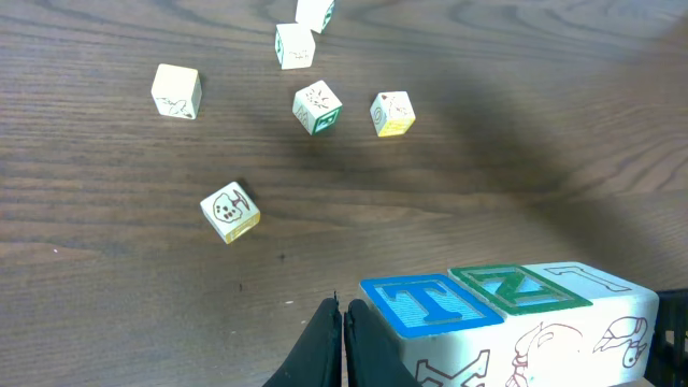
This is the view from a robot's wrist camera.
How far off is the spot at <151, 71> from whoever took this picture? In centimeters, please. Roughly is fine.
30 centimeters

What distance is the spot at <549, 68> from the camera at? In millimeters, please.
443 millimeters

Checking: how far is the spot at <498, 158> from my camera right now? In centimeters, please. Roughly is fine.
37 centimeters

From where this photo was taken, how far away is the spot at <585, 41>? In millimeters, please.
485 millimeters

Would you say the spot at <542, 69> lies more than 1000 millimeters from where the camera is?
no

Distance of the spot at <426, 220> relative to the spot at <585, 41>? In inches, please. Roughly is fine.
15 inches

